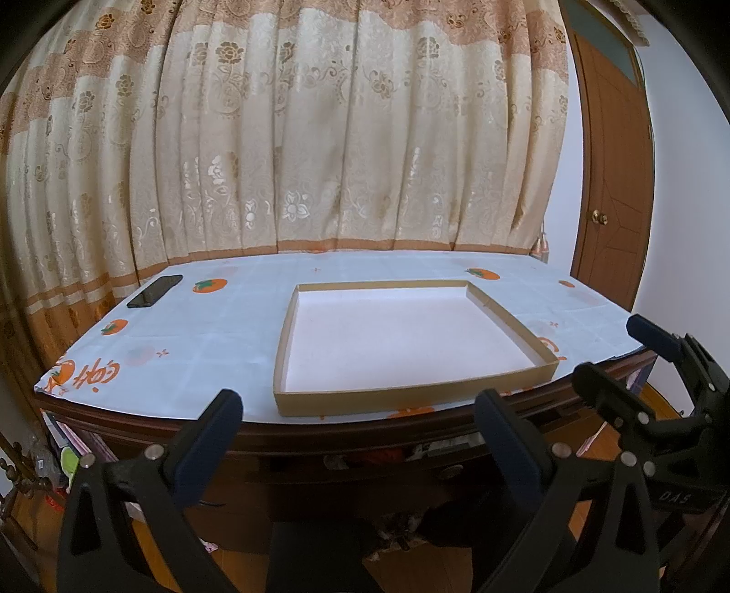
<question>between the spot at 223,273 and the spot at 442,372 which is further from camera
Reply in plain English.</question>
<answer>Of the spot at 223,273 and the spot at 442,372, the more remote from the camera is the spot at 223,273.</answer>
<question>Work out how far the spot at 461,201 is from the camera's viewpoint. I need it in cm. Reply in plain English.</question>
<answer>From where the picture was taken, the spot at 461,201 is about 72.1 centimeters away.</answer>
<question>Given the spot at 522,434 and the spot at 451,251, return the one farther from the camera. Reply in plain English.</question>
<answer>Out of the spot at 522,434 and the spot at 451,251, the one further from the camera is the spot at 451,251.</answer>
